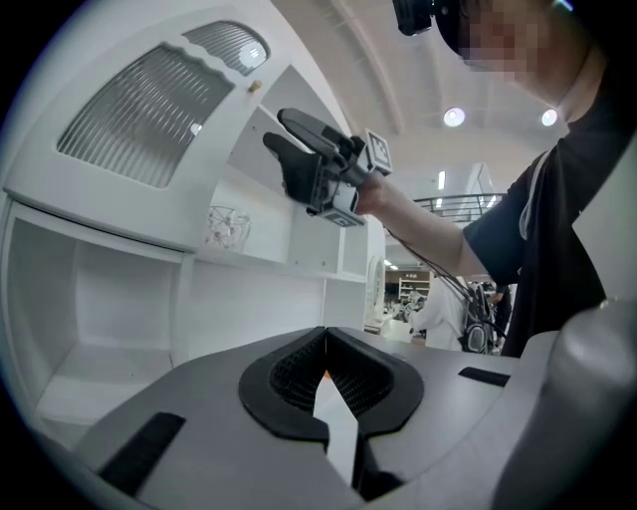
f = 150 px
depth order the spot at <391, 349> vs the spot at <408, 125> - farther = the spot at <408, 125>
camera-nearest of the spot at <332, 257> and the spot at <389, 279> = the spot at <332, 257>
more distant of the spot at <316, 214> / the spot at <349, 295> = the spot at <349, 295>
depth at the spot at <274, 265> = 27.6 cm
